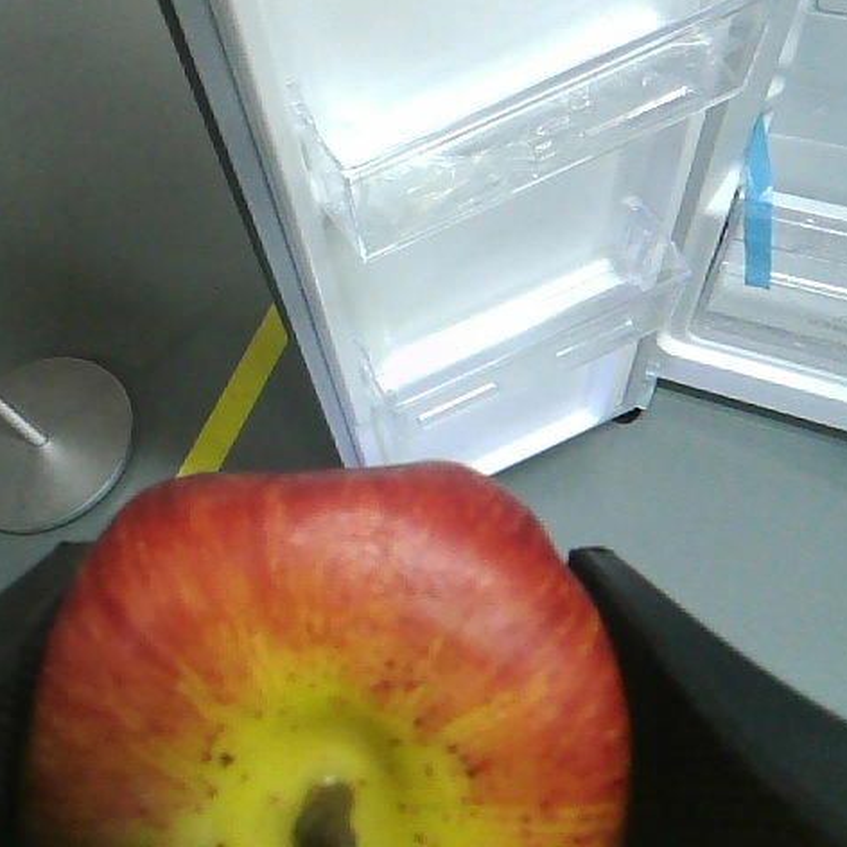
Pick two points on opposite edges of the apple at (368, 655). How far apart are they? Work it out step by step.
Physical size ~ 5.9 cm
Opposite edges: (47, 655), (612, 655)
Size in pixels = 612 - 47 = 565 px
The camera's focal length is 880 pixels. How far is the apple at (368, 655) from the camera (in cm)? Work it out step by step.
Distance = focal length * physical size / size in pixels = 880 * 5.9 / 565 = 9.2 cm
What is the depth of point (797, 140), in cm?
121.9
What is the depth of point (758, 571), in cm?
107.8
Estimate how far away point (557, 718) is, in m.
0.088
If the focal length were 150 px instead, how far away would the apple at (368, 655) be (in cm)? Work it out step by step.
Distance = focal length * physical size / size in pixels = 150 * 5.9 / 565 = 1.6 cm
